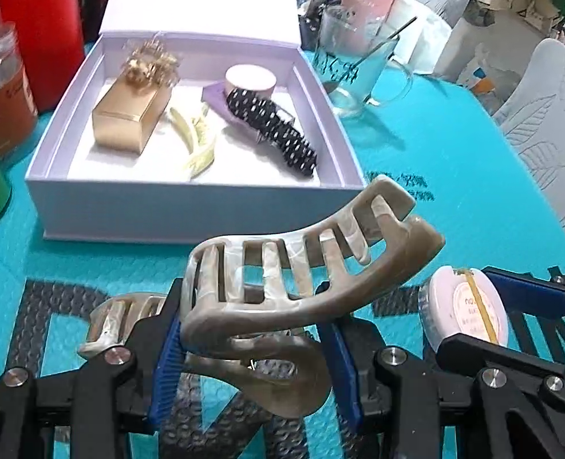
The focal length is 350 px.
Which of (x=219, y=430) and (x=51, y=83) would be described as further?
(x=51, y=83)

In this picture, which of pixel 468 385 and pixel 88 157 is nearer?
pixel 468 385

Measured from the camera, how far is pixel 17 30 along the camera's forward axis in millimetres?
203

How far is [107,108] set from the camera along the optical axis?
0.244m

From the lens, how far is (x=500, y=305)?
14.6 cm

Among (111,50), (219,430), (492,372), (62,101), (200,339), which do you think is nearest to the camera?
(492,372)

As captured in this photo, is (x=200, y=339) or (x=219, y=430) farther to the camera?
(x=219, y=430)

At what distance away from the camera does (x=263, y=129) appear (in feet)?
0.950

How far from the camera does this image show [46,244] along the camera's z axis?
0.677 feet

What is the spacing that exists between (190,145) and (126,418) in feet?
0.837

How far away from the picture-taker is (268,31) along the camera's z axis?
1.121ft

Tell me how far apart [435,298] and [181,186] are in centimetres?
14.6

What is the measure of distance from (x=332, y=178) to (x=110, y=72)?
26.8 cm

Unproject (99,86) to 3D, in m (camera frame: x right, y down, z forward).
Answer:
(-0.190, -0.148, 0.309)

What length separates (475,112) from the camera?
0.478 metres

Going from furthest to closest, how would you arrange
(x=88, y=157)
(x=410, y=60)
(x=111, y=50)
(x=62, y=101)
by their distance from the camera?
(x=410, y=60) > (x=111, y=50) > (x=88, y=157) > (x=62, y=101)

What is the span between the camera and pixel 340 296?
0.091 metres

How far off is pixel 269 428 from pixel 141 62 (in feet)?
0.966

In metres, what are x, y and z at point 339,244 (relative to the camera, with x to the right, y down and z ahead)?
(0.019, 0.005, 0.114)

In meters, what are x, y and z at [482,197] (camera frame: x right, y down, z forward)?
(0.229, -0.032, 0.353)

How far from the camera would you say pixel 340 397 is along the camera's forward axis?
0.082m

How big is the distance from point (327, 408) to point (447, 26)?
521 millimetres

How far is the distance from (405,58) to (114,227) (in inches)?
19.97
